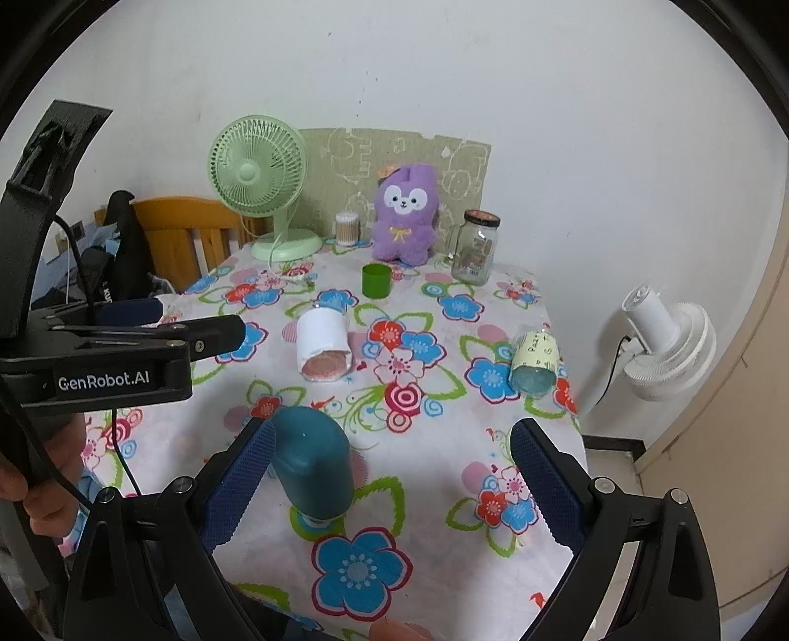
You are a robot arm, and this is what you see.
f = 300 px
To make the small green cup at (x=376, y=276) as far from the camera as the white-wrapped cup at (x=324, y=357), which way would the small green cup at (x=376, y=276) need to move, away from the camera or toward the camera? toward the camera
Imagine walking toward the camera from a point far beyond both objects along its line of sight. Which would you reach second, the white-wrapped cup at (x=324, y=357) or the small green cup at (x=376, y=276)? the white-wrapped cup
